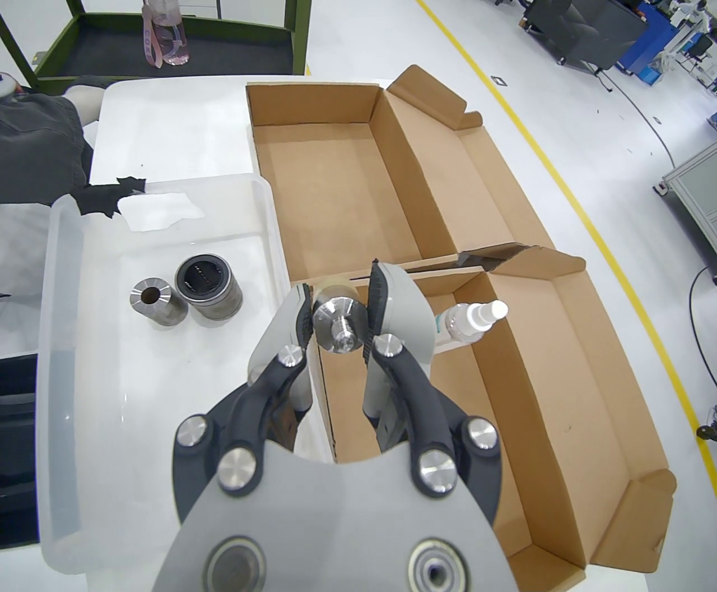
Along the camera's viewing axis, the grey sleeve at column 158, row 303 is 255 millimeters out.
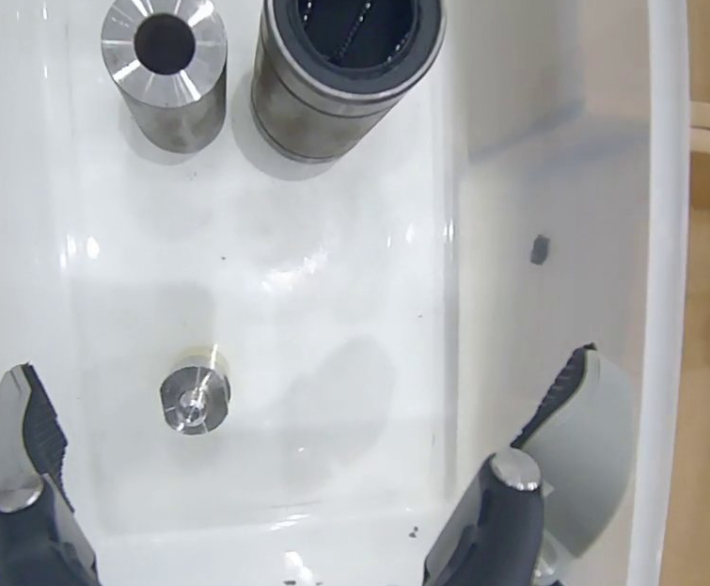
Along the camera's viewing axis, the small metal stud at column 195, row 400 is 139 millimeters out.
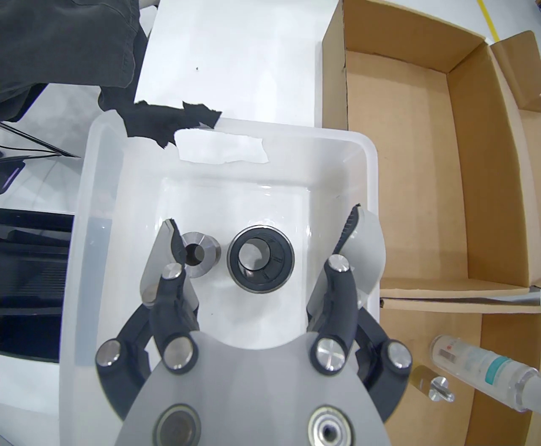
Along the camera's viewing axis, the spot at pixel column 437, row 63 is 267 millimeters out.
